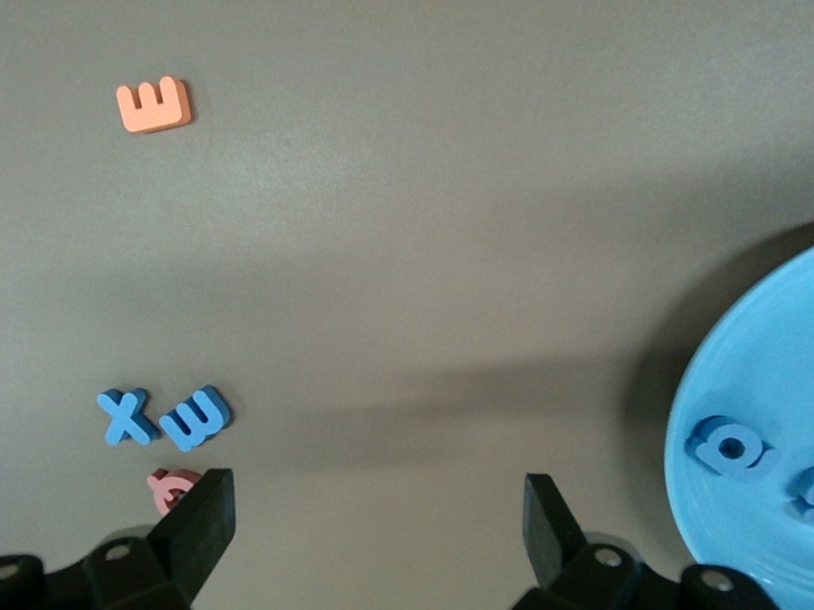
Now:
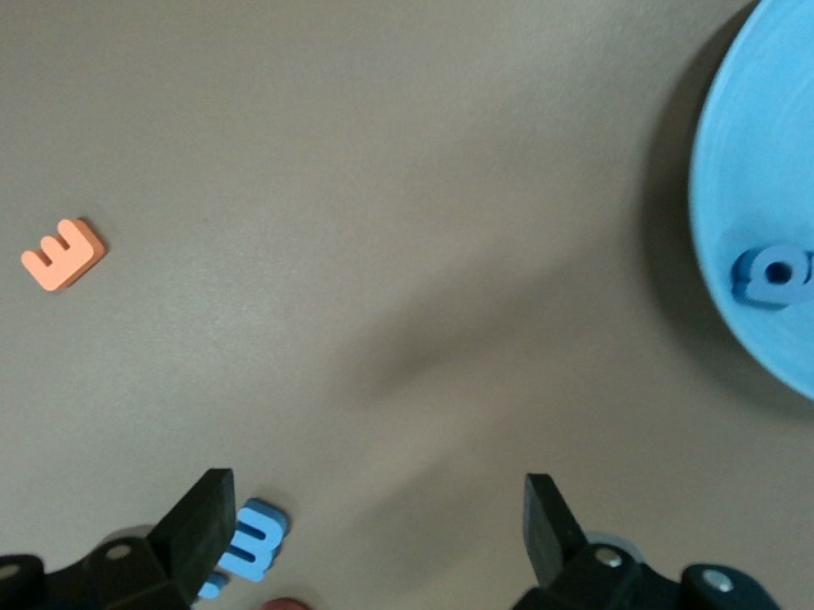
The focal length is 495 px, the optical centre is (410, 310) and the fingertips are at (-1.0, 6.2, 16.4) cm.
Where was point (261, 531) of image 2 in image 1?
[205, 415]
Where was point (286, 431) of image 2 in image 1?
[266, 349]
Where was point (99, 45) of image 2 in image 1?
out of view
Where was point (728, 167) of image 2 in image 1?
[747, 340]
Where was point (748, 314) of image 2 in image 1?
[688, 465]
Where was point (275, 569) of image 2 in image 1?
[203, 449]
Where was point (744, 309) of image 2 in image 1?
[688, 460]
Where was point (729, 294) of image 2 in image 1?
[682, 442]
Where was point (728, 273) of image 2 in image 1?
[691, 425]
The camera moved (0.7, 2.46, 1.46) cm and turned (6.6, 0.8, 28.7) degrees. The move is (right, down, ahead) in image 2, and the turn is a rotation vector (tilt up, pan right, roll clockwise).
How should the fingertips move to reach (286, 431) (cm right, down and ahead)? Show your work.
Match in image 1: (266, 349)
Lens distortion: small
With the camera's turn undone = (266, 349) rotated by (-6.6, -0.8, -28.7) degrees = (307, 474)
Parallax in y = 474 - 431 = 43 px
Pixels from centre = 474 - 310 = 164 px
Depth = (focal length * move down - pixels from centre * move ahead) / parallax = (495 * 2.46 - 164 * 1.46) / 43 = (1217.7 - 239.44) / 43 = 978.26 / 43 = 22.8 cm
Right of the camera = (x - centre x) * depth / focal length = (286 - 410) * 22.8 / 495 = -5.7 cm
Down from the camera = (y - centre y) * depth / focal length = (431 - 310) * 22.8 / 495 = 5.6 cm
Offset = (right, down, depth) - fingertips = (-5.7, 5.6, 22.8) - (-1.0, 6.2, 16.4) = (-4.7, -0.6, 6.4) cm
Between the fingers? no
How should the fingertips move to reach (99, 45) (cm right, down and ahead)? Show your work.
Match in image 1: out of view, so can't triangulate
Estimated depth: about 20.7 cm
Right of the camera: about -13.2 cm
Down from the camera: about -11.3 cm
Offset = (right, down, depth) - fingertips = (-13.2, -11.3, 20.7) - (-1.0, 6.2, 16.4) = (-12.2, -17.5, 4.3) cm
Between the fingers? no
